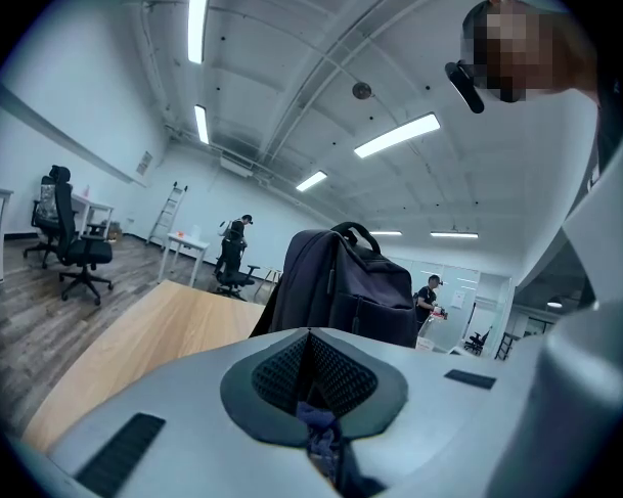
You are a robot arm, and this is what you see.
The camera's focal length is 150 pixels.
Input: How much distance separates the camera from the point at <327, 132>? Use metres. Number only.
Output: 2.74
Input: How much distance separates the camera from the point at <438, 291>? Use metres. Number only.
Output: 3.97
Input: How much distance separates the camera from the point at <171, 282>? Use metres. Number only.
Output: 0.58
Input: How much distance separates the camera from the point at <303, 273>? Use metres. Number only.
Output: 0.22
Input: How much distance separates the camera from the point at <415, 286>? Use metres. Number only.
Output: 4.57
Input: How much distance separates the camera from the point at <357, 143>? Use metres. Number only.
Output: 2.81
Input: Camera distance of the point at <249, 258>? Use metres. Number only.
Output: 4.45
